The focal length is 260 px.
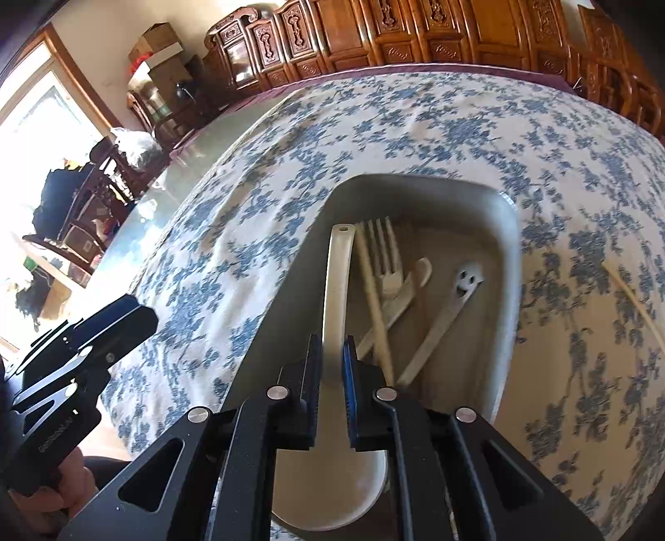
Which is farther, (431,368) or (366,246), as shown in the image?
(366,246)

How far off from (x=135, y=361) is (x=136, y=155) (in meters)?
1.704

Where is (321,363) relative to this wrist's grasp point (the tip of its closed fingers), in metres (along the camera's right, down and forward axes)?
(-0.005, 0.000, -0.020)

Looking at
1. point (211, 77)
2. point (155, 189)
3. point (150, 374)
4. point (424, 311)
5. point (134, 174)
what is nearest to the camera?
point (424, 311)

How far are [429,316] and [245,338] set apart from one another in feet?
0.465

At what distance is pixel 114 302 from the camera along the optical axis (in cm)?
12.4

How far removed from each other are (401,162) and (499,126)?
15.8 centimetres

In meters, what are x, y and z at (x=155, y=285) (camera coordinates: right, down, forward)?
(-0.242, 0.006, 0.293)

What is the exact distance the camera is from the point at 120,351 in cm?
9.6

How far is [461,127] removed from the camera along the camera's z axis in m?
0.247

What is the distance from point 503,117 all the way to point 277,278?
35.7 cm

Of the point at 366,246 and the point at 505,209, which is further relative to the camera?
the point at 366,246

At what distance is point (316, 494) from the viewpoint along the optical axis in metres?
0.119

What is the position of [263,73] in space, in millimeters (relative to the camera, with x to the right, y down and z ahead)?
(-395, -1218, 1103)

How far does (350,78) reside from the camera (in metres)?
0.469

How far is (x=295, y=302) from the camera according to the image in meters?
0.150

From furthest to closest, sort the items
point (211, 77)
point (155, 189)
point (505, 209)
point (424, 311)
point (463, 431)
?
point (211, 77), point (155, 189), point (424, 311), point (505, 209), point (463, 431)

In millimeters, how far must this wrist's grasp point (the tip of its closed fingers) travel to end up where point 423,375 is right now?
58

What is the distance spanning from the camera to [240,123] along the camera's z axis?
1.774 feet

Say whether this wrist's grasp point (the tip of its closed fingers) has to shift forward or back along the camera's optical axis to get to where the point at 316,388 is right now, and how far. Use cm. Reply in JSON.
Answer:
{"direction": "back", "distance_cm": 4.6}

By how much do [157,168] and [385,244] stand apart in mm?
1749

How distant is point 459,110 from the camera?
0.882ft

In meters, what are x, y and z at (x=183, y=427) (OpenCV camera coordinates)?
(-0.043, 0.043, 0.057)

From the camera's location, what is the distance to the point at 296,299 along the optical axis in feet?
0.492

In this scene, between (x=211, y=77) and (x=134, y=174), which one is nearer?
(x=134, y=174)

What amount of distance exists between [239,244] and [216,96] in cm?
182.0

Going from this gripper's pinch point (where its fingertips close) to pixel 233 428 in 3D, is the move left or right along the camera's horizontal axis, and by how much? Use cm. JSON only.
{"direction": "left", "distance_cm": 3.2}
